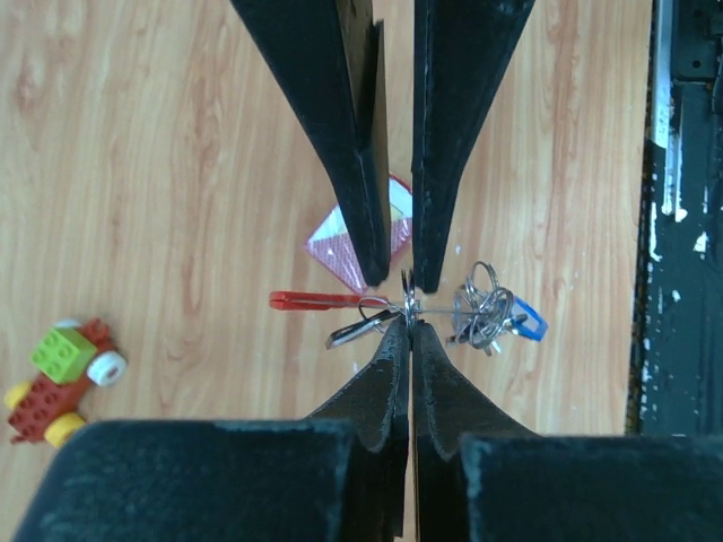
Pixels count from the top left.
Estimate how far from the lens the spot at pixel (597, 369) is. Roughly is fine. 0.35 meters
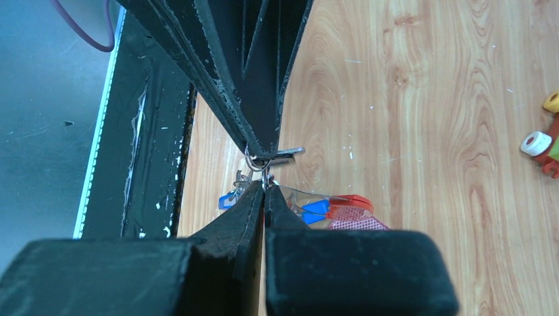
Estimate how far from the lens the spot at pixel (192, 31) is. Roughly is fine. 0.09 meters
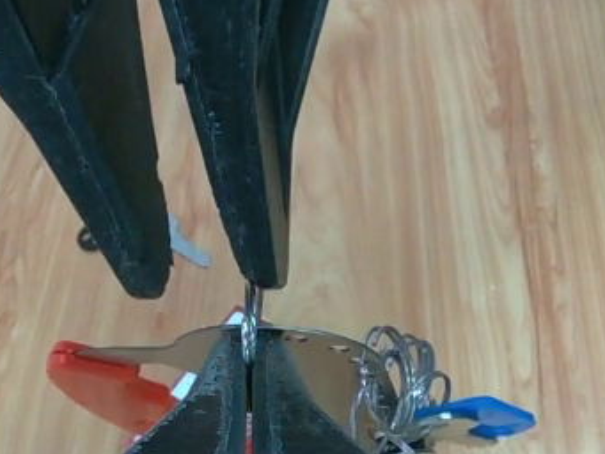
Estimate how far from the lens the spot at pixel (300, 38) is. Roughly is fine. 0.14 meters
